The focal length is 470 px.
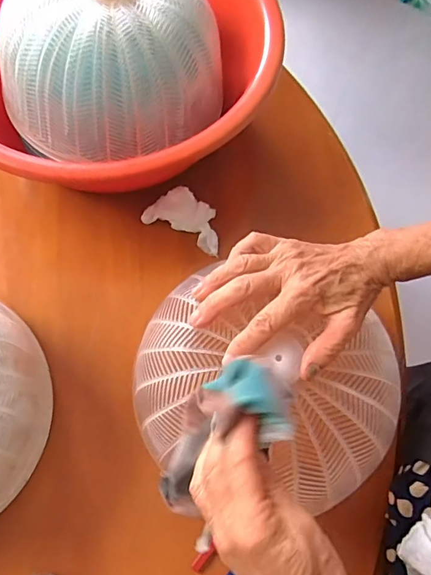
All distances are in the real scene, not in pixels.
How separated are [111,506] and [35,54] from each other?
0.418 metres

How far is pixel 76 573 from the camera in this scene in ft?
1.310

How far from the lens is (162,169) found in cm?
44.4

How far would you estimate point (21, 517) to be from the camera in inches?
16.30

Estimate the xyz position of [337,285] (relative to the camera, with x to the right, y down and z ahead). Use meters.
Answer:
(0.092, 0.000, 0.366)

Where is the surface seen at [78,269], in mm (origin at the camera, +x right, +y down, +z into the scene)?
(-152, -18, 509)

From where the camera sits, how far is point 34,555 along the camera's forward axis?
40.2 centimetres

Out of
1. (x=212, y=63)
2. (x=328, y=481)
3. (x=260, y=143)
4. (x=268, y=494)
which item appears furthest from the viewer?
(x=260, y=143)

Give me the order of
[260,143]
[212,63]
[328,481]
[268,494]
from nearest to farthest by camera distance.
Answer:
[268,494] → [328,481] → [212,63] → [260,143]

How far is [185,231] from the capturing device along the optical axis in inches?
21.00

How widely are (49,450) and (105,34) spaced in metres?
0.390

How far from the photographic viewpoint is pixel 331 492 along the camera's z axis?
0.376 meters

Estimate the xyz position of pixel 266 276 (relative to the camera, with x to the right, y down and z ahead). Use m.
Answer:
(0.038, -0.007, 0.369)

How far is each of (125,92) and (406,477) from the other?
42.4cm

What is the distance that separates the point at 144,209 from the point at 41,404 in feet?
0.779

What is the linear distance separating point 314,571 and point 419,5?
6.320 ft

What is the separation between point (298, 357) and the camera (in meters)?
0.368

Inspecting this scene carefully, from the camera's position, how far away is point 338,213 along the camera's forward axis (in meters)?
0.584

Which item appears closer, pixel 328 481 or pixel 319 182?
pixel 328 481

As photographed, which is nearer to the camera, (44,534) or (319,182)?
(44,534)

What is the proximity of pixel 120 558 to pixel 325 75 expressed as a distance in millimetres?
1679

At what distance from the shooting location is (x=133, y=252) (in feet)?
1.707
